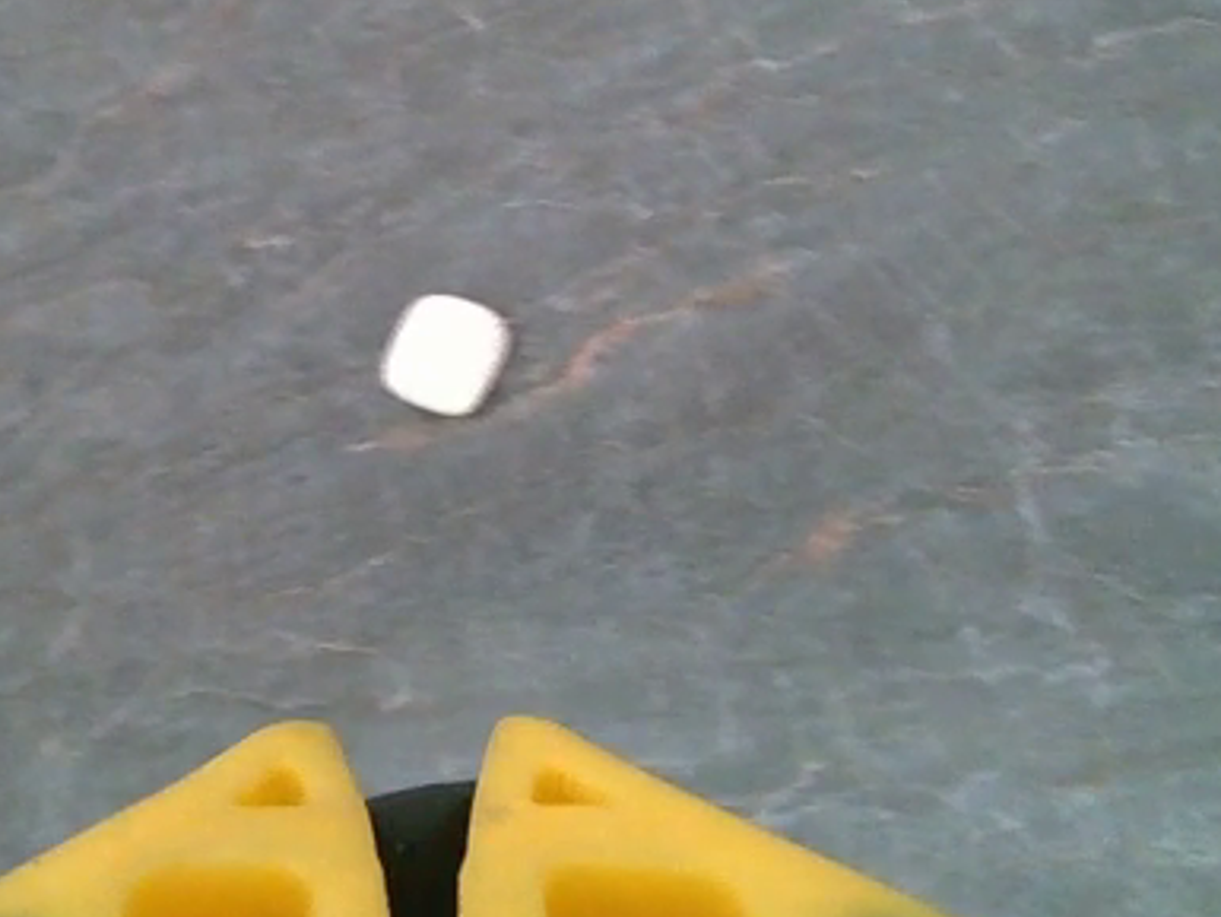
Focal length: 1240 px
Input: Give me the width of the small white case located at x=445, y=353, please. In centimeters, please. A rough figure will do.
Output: ~5 centimeters
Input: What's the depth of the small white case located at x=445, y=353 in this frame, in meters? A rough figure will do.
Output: ~0.48 meters
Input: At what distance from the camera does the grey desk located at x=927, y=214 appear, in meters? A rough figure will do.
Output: ~0.44 meters
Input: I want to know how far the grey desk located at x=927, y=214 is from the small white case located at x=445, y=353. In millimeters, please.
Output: ~183 millimeters
